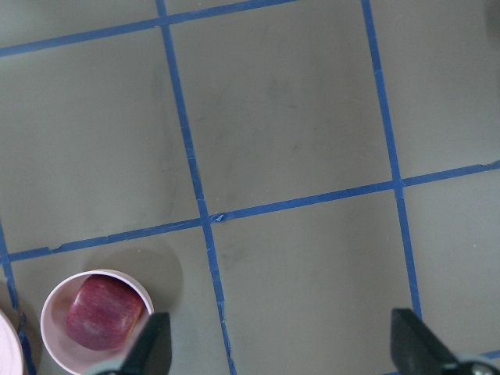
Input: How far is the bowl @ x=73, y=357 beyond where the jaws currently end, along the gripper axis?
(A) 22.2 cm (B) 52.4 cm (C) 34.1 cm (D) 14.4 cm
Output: A
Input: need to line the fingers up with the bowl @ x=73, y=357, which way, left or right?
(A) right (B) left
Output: B
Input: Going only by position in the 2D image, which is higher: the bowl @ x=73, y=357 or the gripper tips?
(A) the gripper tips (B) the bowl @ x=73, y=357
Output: A
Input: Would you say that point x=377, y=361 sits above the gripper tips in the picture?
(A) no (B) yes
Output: A
